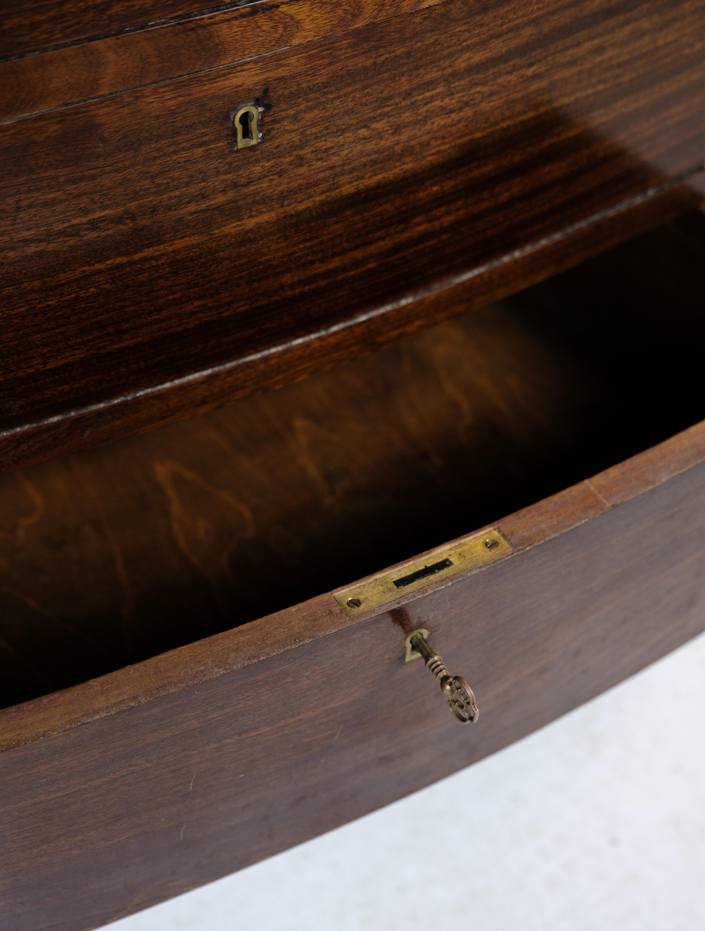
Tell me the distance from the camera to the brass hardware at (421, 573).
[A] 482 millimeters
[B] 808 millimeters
[A]
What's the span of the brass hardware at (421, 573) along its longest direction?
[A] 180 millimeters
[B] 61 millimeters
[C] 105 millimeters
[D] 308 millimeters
[B]
